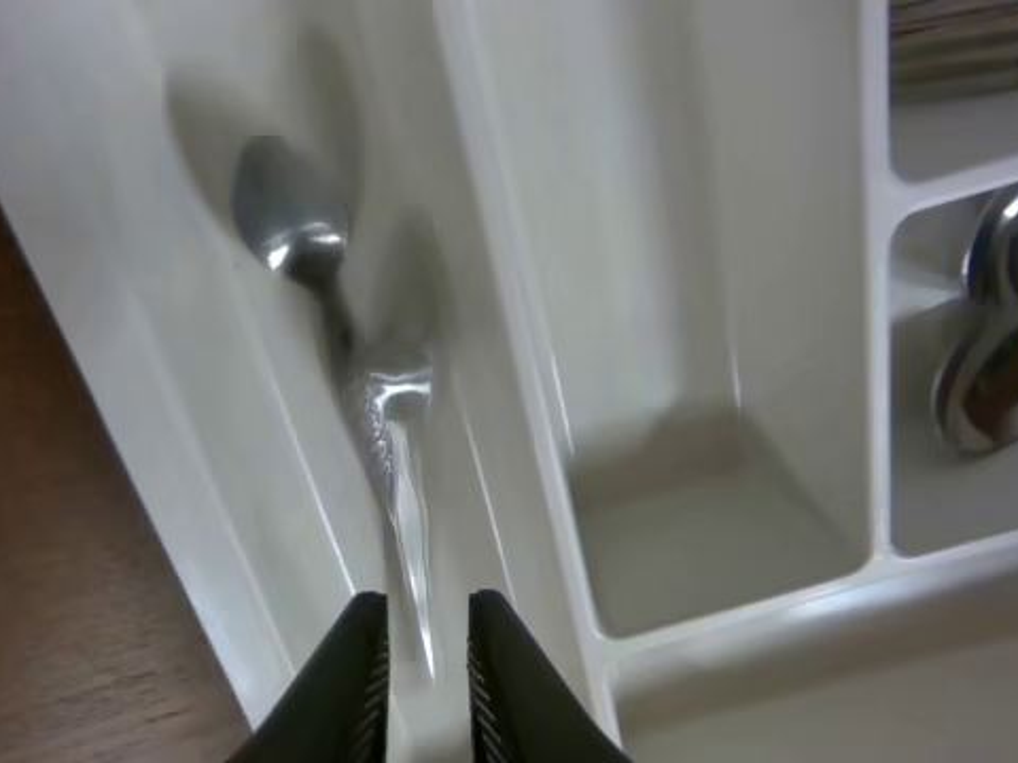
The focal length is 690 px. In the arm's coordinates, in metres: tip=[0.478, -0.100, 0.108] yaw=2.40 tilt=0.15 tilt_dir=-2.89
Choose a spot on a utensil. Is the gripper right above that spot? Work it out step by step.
Utensil: pixel (972, 45)
Where the gripper would land: (400, 374)
Error right in the image ≈ 0.148 m
Error up in the image ≈ 0.090 m
Image right, in the arm's axes = (cos(yaw), sin(yaw)) = (cos(2.40), sin(2.40)) = (-0.737, 0.675)
Image up, in the arm's axes = (-sin(yaw), cos(yaw)) = (-0.675, -0.737)
Move = error right * image right + error up * image up = 0.148 * (-0.737, 0.675) + 0.090 * (-0.675, -0.737) = (-0.170, 0.034) m
Target = tip + move = (0.478, -0.100) + (-0.170, 0.034) = (0.308, -0.066) m
Distance to move = sqrt((-0.170)^2 + 0.034^2) = 0.173 m
Lined up (within 0.02 m)? 0.173 >= 0.02, so no
